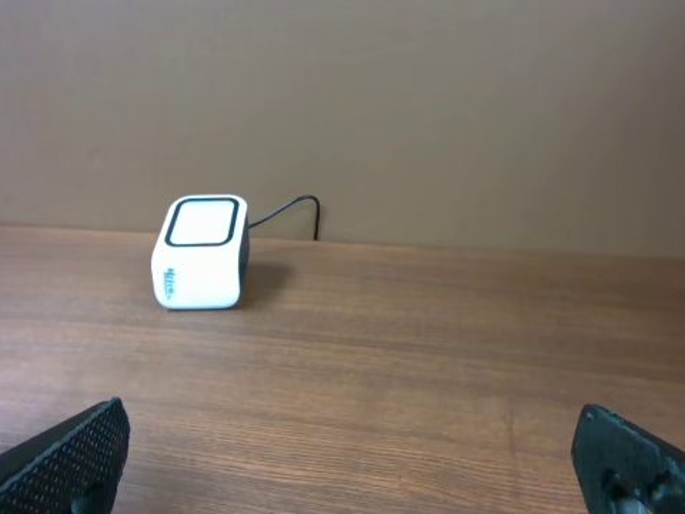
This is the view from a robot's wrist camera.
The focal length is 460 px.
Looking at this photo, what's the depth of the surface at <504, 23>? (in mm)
About 499 millimeters

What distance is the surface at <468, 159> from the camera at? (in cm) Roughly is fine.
About 57 centimeters

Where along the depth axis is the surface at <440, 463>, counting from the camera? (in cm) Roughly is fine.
About 31 centimeters

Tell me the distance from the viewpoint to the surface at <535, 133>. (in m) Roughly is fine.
About 0.55 meters

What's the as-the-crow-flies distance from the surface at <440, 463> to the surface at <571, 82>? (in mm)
About 439 millimeters

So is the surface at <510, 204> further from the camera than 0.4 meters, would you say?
Yes

